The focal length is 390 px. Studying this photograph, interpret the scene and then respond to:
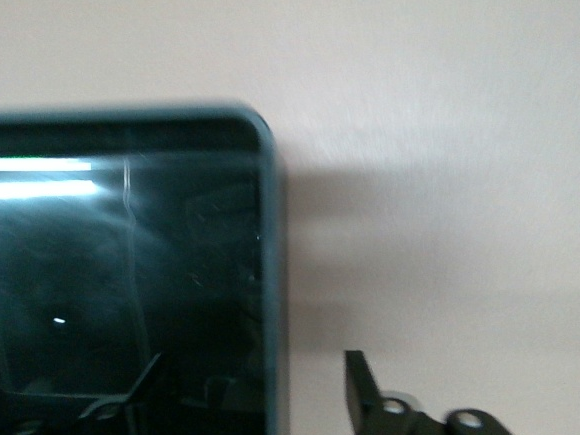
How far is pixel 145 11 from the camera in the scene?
23.3 centimetres

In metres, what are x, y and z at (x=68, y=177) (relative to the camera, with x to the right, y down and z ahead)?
(-0.128, -0.023, 0.222)

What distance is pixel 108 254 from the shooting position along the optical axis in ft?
0.741

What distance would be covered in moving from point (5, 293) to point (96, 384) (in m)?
0.078

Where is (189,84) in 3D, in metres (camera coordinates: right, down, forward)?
(-0.061, -0.080, 0.234)

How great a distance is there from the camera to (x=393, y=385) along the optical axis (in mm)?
237

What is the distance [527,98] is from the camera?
0.212 metres

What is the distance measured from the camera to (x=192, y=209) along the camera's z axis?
0.723ft

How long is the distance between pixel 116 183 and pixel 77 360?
11.2cm

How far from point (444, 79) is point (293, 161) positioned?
0.095 metres

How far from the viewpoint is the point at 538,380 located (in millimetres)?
226

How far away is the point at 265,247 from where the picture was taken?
0.718 ft

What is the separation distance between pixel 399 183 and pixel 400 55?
0.234 feet

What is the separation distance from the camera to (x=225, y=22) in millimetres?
227

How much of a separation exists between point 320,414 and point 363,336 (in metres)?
0.060

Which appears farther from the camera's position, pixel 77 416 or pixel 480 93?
pixel 77 416

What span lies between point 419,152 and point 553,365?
0.148 m

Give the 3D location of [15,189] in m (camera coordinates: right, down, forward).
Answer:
(-0.163, -0.017, 0.226)

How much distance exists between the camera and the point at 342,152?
0.744 feet
